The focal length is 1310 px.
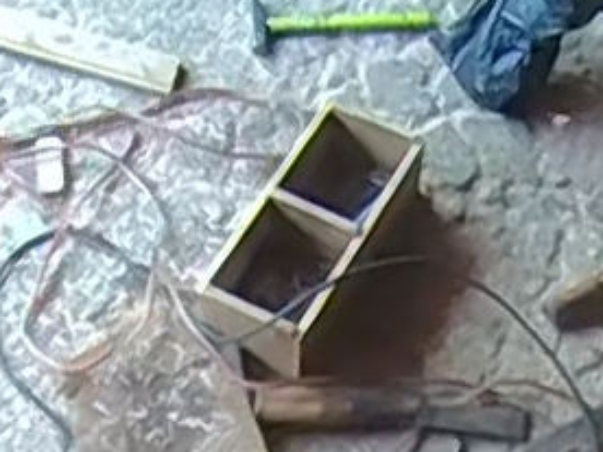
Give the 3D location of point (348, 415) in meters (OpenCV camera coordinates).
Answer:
(0.047, 0.191, 1.319)

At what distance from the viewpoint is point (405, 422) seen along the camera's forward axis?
1.37 m

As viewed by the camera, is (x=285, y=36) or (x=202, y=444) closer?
(x=202, y=444)

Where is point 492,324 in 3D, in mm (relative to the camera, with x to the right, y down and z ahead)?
(205, 105, 1405)

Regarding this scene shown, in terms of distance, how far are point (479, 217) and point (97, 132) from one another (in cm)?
46.4

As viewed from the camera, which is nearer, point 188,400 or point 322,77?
point 188,400

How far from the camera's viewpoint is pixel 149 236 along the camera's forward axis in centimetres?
149.4

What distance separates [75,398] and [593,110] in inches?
28.09

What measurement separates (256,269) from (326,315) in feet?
0.37

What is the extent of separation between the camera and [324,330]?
53.12 inches

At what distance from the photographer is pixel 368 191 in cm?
148.6

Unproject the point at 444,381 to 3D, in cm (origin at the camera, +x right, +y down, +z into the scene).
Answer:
(15.2, 16.5, 139.5)

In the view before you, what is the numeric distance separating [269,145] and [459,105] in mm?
238

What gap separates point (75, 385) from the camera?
4.512ft

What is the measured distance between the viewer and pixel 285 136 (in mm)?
1564

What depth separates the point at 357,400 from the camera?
136.1 cm

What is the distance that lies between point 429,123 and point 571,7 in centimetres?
22.1

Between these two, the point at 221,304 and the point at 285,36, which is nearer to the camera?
the point at 221,304

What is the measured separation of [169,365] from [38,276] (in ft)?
0.66

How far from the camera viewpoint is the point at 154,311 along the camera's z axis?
55.92 inches

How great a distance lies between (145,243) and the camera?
1.49 meters
